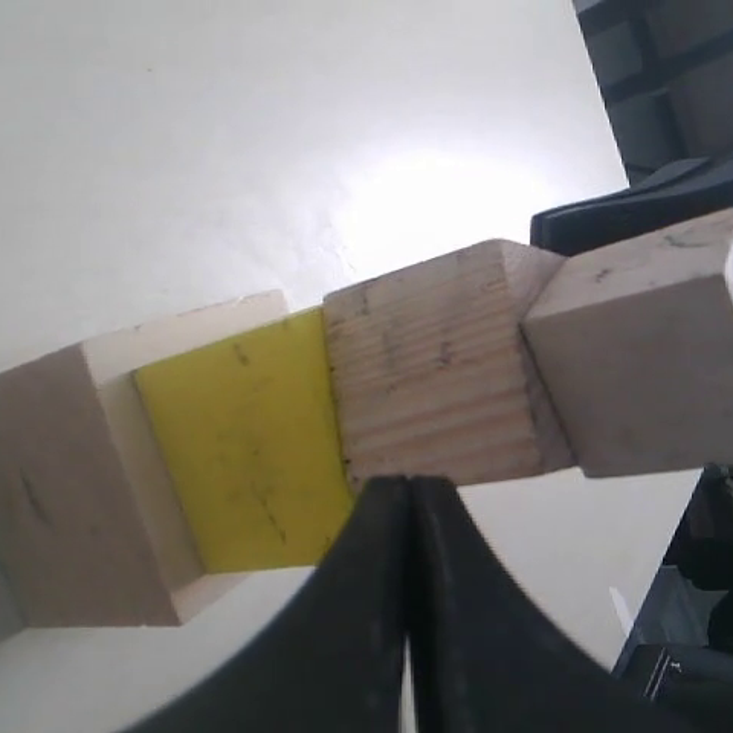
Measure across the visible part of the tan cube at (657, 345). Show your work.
Physical size: about 4.9 cm
Endpoints: (626, 242), (695, 466)
Size in the image = sqrt((695 - 626)^2 + (466 - 242)^2) = 234 px
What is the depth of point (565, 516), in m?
0.565
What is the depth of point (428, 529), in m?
0.097
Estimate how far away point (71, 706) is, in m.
0.249
